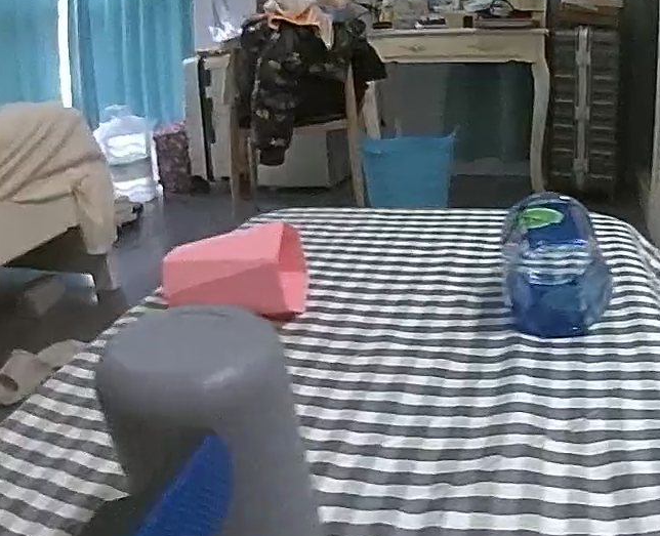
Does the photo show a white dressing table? Yep.
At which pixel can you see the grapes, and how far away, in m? The camera can't see the grapes from here.
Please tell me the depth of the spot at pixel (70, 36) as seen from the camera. It's about 3.51 m away.
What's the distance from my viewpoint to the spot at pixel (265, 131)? It's 1.90 m away.
